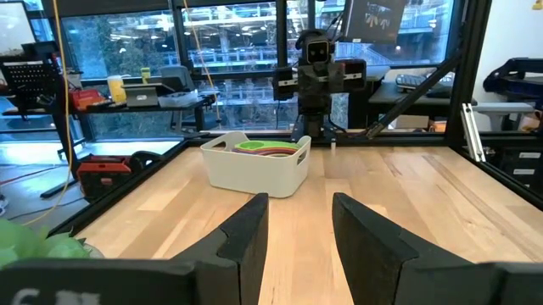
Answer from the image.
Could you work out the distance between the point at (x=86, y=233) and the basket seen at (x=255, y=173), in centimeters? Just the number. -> 27.9
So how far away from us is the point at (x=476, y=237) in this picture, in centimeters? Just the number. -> 37.0
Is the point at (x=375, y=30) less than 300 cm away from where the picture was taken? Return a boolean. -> true
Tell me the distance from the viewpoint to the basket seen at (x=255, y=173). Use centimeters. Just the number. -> 48.8
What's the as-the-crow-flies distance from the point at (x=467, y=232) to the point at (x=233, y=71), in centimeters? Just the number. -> 335.7
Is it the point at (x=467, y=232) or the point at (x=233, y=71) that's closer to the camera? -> point at (x=467, y=232)
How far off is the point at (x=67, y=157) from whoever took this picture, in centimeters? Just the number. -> 244.3
